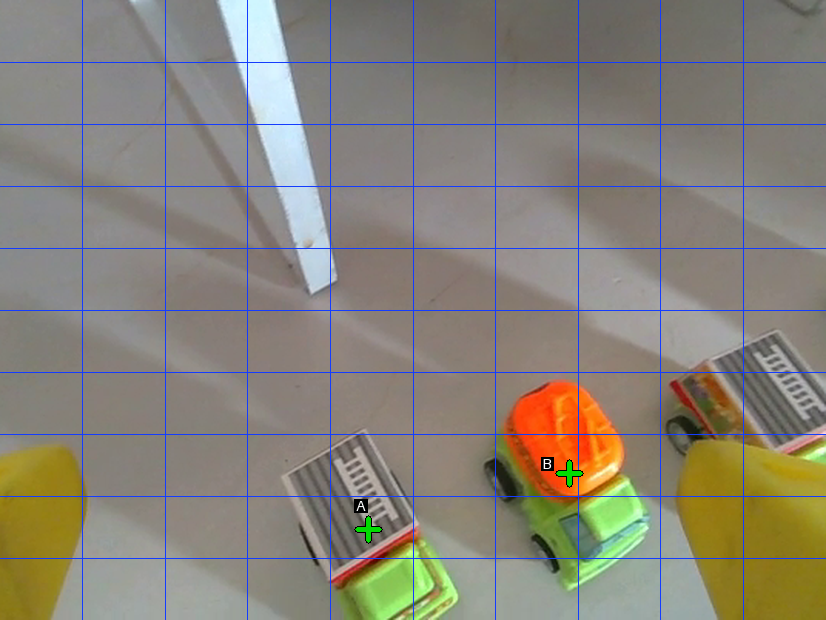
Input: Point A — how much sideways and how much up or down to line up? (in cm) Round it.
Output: 0 centimetres to the left, 6 centimetres down
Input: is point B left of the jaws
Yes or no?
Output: No
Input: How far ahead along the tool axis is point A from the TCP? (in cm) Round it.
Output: 4 centimetres
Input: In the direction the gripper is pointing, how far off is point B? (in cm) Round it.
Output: 5 centimetres
